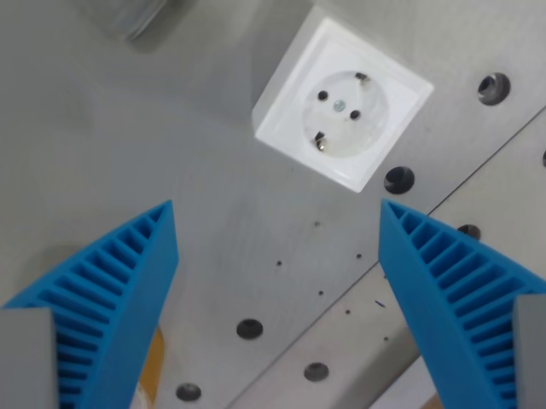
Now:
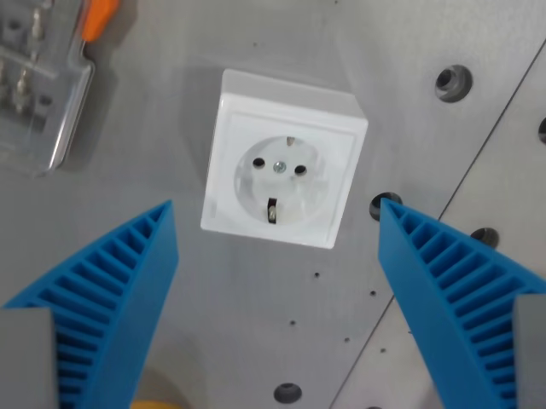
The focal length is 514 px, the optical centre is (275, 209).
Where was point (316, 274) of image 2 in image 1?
[317, 223]
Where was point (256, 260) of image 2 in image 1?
[270, 193]
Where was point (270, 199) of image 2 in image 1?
[319, 133]
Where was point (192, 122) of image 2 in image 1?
[265, 44]
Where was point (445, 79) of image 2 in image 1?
[485, 85]
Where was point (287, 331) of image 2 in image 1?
[271, 270]
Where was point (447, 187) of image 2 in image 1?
[455, 179]
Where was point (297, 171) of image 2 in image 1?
[352, 115]
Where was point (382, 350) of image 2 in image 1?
[347, 311]
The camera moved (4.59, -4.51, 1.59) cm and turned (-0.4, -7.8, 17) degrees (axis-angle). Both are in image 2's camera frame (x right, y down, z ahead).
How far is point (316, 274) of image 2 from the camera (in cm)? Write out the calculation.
Match in image 1: (317, 223)
Lens distortion: small
With the camera's turn undone = (317, 223) rotated by (0.4, 7.8, -17) degrees = (389, 196)
Shift in y = 196 − 274 = -78 px
Pixels from centre = 196 − 209 = -13 px
Depth = (focal length × move down − pixels from centre × move ahead) ÷ shift = (514 × (-4.51) − (-13) × 1.59) ÷ (-78) = (-2318.14 − (-20.67)) ÷ (-78) = -2297.47 ÷ (-78) = 29.5 cm
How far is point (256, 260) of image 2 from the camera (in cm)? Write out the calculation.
Match in image 1: (270, 193)
Lens distortion: small
With the camera's turn undone = (270, 193) rotated by (0.4, 7.8, -17) degrees = (334, 181)
Shift in y = 181 − 260 = -79 px
Pixels from centre = 181 − 209 = -28 px
Depth = (focal length × move down − pixels from centre × move ahead) ÷ shift = (514 × (-4.51) − (-28) × 1.59) ÷ (-79) = (-2318.14 − (-44.52)) ÷ (-79) = -2273.62 ÷ (-79) = 28.8 cm
